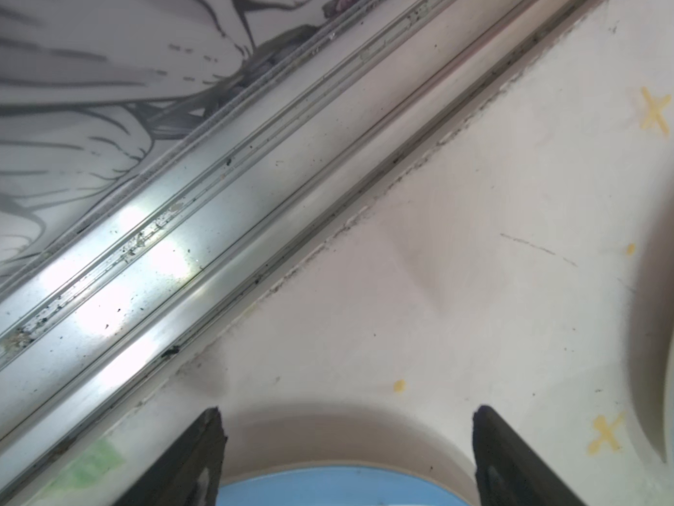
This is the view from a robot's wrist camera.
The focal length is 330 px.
### Where should a robot be, right or left of the yellow cross at [657, 106], to push it away from the side edge of the picture it's nearest?
[A] right
[B] left
[A]

### Could the gripper sweep through the whole right half of the photo and hit the yellow cross at [657, 106]?
[A] yes
[B] no
[A]

